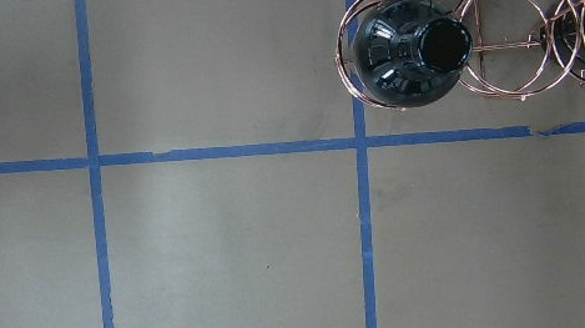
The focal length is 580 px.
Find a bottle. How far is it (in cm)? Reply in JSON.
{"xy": [413, 46], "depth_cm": 27.3}
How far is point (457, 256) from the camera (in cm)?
52.7
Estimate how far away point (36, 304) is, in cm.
53.2
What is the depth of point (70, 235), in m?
0.527
